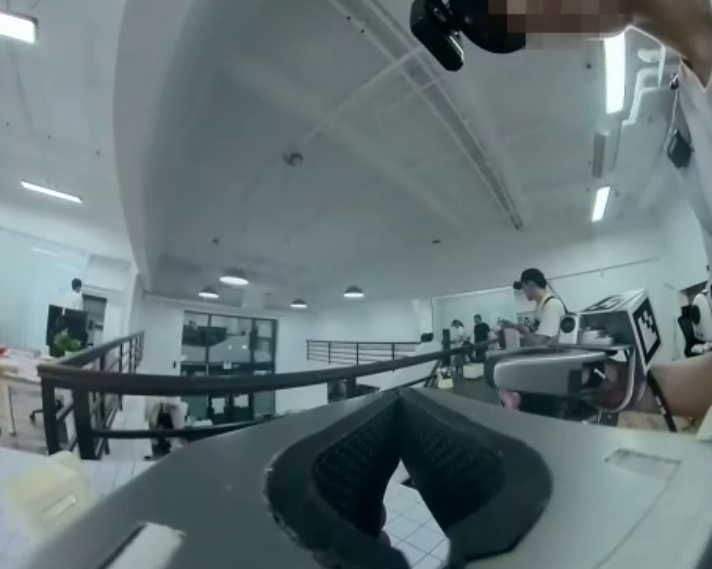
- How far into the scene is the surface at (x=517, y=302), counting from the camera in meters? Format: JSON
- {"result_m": 4.35}
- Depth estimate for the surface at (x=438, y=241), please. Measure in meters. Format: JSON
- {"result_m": 5.11}
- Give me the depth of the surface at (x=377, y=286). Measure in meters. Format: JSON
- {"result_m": 5.78}
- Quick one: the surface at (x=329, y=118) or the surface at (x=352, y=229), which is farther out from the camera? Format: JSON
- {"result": "surface at (x=352, y=229)"}
